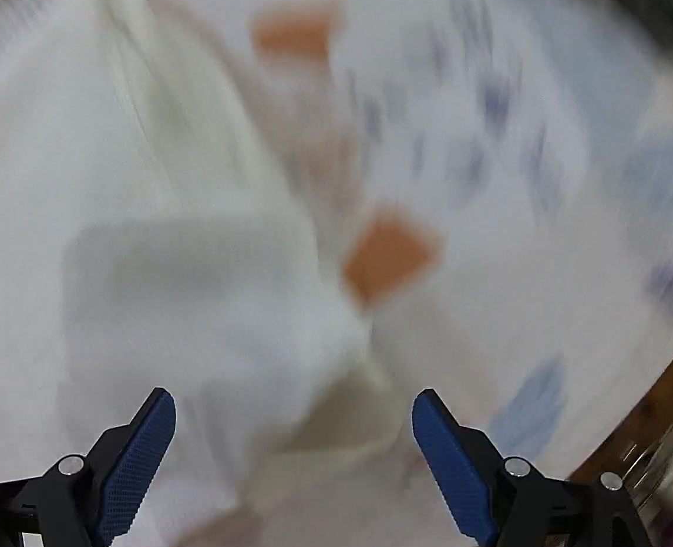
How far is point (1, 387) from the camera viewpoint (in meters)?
0.17

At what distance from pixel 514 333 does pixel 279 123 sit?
6.62 inches

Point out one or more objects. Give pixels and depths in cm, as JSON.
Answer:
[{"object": "printed bed sheet", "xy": [526, 122], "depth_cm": 17.5}]

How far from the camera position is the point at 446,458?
3.46 inches

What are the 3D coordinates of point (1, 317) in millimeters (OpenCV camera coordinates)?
(-224, 26, 162)

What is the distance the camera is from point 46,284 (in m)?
0.16

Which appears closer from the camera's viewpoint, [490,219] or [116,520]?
[116,520]

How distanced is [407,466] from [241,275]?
0.475ft

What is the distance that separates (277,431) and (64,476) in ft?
0.46

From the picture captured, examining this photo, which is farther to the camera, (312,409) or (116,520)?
(312,409)

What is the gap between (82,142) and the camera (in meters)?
0.15

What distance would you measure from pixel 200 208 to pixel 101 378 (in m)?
0.12

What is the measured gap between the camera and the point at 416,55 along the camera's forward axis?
16.6cm

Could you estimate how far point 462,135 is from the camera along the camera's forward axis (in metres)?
0.17

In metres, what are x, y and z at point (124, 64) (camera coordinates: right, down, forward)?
(-0.113, -0.120, 0.150)

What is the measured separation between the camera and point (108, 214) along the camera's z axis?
0.521 ft

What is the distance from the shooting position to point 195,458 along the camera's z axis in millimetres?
184
